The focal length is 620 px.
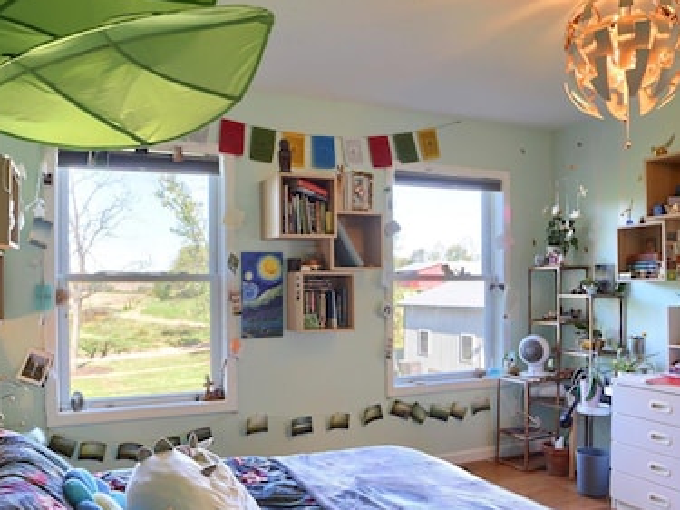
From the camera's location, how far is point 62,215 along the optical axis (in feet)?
10.8

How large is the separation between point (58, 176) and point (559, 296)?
3.34 metres

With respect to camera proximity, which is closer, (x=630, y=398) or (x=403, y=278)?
(x=630, y=398)

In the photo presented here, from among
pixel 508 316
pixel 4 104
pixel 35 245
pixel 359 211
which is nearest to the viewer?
pixel 4 104

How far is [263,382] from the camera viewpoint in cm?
366

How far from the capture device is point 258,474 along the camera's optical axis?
92.4 inches

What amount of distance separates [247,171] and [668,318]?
2.59 meters

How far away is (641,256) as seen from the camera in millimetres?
3935

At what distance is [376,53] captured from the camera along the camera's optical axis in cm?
316

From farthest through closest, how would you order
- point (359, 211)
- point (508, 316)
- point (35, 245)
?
point (508, 316)
point (359, 211)
point (35, 245)

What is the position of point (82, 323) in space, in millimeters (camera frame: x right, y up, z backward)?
(-1398, -376, -3336)

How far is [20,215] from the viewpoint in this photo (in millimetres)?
3006

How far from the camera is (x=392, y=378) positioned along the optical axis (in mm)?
4061

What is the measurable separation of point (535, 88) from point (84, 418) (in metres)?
3.13

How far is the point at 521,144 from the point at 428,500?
319cm

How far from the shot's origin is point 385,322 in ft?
13.3

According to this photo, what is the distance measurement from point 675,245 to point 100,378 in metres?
3.34

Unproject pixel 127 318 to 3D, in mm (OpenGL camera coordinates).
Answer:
(-1184, -357, -3436)

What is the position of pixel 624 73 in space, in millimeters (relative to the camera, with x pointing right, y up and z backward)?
(954, 605, -2153)

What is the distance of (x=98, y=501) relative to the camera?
1.75 meters

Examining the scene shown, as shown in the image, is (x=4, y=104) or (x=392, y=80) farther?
(x=392, y=80)

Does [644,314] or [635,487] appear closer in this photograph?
[635,487]

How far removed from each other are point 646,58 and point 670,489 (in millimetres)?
2225
